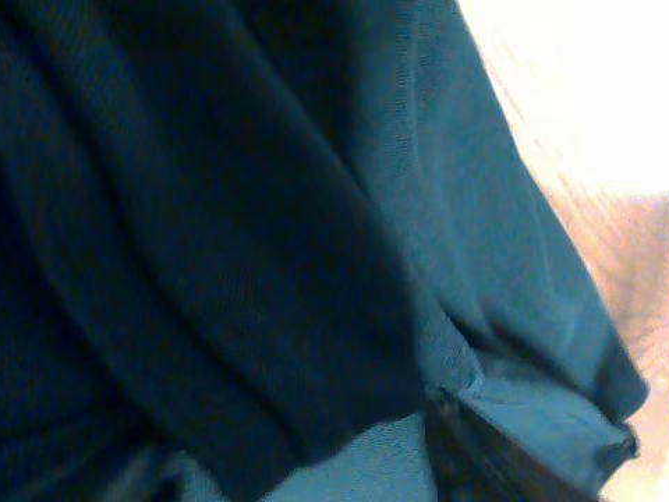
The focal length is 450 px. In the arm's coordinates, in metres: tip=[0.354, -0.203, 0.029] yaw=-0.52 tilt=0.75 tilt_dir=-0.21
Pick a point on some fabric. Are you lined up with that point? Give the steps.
Fabric: at (215, 241)
Where the gripper would land, going straight down: (252, 377)
Gap right in the picture ~ -0.005 m
Gap up in the picture ~ 0.033 m
Picture right, in the arm's axes = (cos(yaw), sin(yaw)) = (cos(-0.52), sin(-0.52)) = (0.868, -0.497)
Picture up, in the arm's axes = (-sin(yaw), cos(yaw)) = (0.497, 0.868)
Move = gap right * picture right + gap up * picture up = -0.005 * (0.868, -0.497) + 0.033 * (0.497, 0.868) = (0.012, 0.031) m
Target = tip + move = (0.354, -0.203) + (0.012, 0.031) = (0.366, -0.172) m
Length of the move = sqrt(0.012**2 + 0.031**2) = 0.033 m
Lined up (within 0.02 m)? 0.033 >= 0.02, so no
